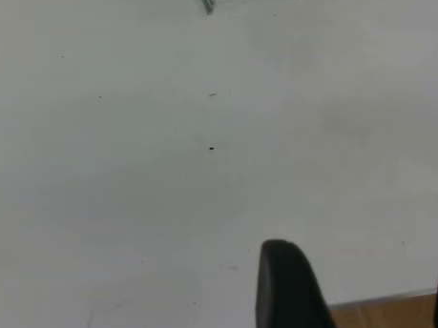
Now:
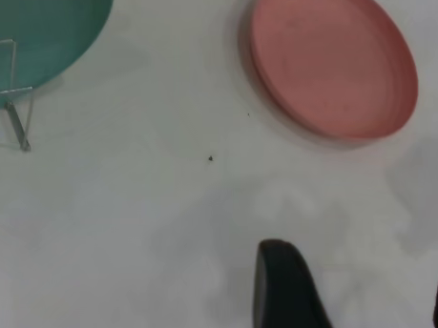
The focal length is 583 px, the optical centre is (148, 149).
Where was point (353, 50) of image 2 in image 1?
out of view
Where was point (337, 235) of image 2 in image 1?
out of view
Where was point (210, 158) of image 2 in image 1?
out of view
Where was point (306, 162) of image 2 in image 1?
out of view
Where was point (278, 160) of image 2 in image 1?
out of view
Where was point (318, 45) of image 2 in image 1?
out of view
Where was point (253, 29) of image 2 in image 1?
out of view
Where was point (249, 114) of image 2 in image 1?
out of view
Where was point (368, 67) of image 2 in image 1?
out of view
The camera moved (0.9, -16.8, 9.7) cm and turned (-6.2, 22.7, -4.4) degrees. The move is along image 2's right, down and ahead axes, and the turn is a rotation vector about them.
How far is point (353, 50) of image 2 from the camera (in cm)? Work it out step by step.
In image 1: out of view, so can't triangulate
Depth ≈ 49.6 cm
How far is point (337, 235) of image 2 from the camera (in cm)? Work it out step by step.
In image 1: out of view, so can't triangulate
Depth ≈ 41.8 cm
